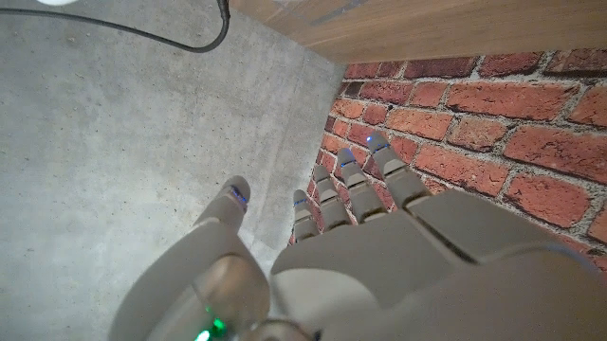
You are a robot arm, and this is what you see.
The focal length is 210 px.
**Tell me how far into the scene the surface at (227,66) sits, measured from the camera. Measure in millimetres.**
729 millimetres.

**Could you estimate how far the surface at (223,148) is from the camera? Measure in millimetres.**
808 millimetres.

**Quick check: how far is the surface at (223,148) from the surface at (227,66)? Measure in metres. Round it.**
0.26 metres.

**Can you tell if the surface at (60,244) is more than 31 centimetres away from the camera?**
Yes.

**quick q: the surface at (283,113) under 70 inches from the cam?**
Yes.

